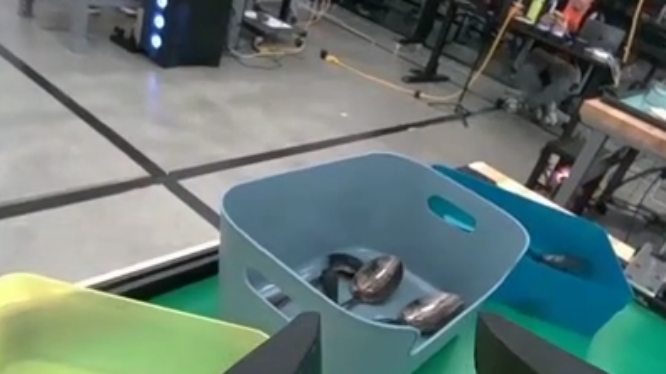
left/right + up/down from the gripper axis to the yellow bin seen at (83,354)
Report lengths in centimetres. Move 19.5 cm left and 14.6 cm down.
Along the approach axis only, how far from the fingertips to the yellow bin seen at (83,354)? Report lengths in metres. 0.230 m along the approach axis.
